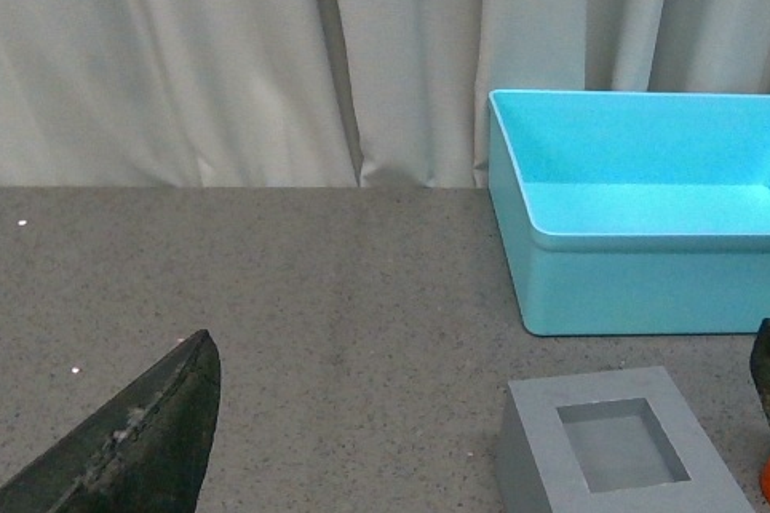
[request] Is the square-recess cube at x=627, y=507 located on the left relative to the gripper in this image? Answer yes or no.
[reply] No
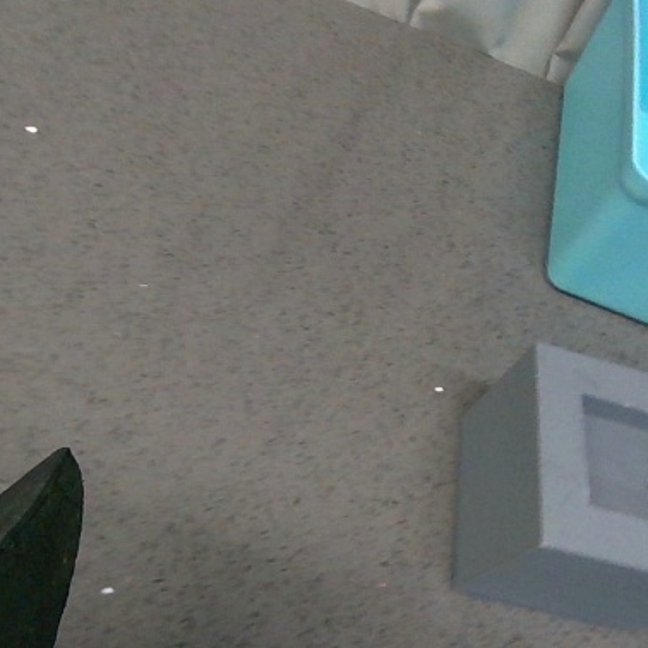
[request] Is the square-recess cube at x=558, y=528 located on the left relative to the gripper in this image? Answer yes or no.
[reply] No
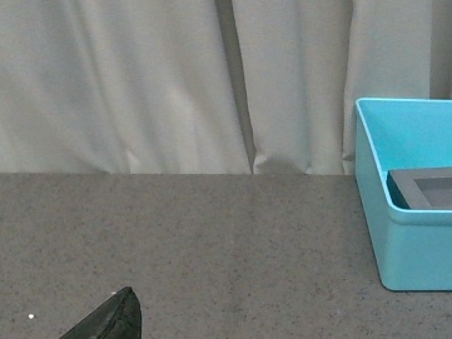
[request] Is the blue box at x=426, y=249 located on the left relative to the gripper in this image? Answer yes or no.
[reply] No
